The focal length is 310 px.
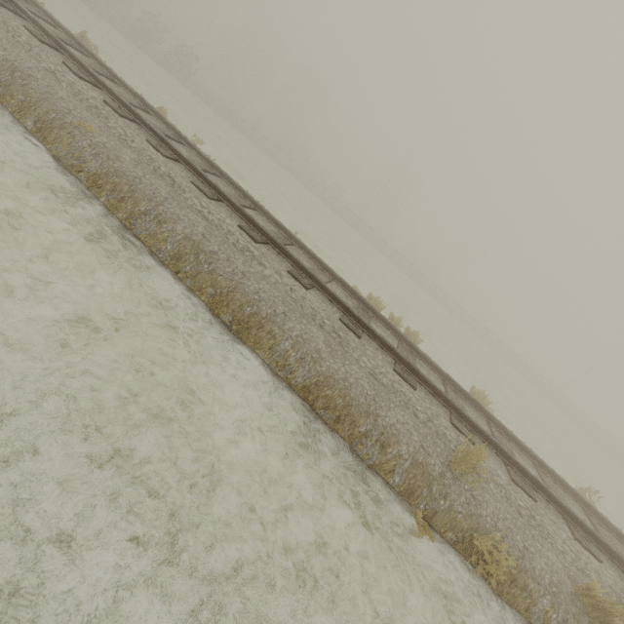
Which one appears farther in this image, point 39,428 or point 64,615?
point 39,428

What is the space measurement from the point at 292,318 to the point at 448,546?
3960 mm

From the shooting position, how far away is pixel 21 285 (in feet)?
12.3

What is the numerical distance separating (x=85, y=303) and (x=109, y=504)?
2619 mm

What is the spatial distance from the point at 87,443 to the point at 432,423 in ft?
16.3

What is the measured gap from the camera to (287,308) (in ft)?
17.6

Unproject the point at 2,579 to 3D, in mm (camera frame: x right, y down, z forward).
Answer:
(-2035, 1759, 2051)

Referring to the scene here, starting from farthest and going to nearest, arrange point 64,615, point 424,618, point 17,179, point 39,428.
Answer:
point 17,179
point 424,618
point 39,428
point 64,615

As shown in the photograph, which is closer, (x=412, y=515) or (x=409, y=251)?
(x=412, y=515)

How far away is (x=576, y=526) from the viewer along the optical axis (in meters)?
5.84

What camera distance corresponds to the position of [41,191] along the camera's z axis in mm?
5027

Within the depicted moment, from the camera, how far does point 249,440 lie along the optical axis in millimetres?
4215

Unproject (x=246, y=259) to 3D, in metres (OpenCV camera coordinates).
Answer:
(-1.22, -0.97, 5.77)

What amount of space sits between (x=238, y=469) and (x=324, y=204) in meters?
34.2

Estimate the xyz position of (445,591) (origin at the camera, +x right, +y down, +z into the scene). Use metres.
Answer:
(1.76, 3.70, 4.13)

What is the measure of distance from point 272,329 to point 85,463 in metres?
2.74

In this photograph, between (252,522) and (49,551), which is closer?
(49,551)

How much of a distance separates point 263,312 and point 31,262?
311cm

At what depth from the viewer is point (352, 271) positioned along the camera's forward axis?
18422 mm

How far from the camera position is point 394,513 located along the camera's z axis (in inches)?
172

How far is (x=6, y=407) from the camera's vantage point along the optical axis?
2758 mm

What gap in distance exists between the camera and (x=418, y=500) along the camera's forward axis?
4.46 meters

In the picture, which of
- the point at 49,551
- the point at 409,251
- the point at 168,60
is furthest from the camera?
the point at 409,251
